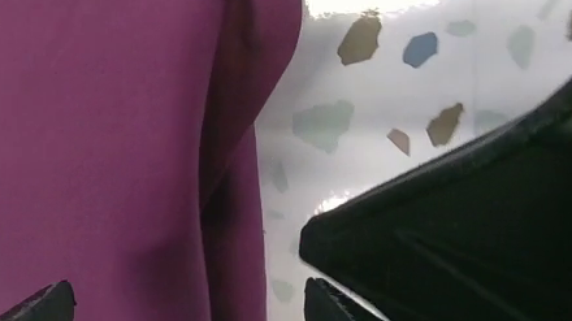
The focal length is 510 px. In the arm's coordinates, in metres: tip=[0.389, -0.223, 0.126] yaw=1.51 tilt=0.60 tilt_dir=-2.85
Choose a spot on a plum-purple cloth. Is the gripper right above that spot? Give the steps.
Plum-purple cloth: at (74, 48)
Going straight down, the gripper lands at: (237, 209)
Gap right in the image ~ -0.057 m
Gap up in the image ~ 0.067 m
Image right, in the arm's axes = (cos(yaw), sin(yaw)) = (cos(1.51), sin(1.51)) = (0.061, 0.998)
Image up, in the arm's axes = (-sin(yaw), cos(yaw)) = (-0.998, 0.061)
Move = gap right * image right + gap up * image up = -0.057 * (0.061, 0.998) + 0.067 * (-0.998, 0.061) = (-0.070, -0.053) m
Target = tip + move = (0.389, -0.223) + (-0.070, -0.053) = (0.319, -0.276) m
Length of the move = sqrt((-0.070)**2 + (-0.053)**2) = 0.088 m
Lined up (within 0.02 m)? 0.088 >= 0.02, so no
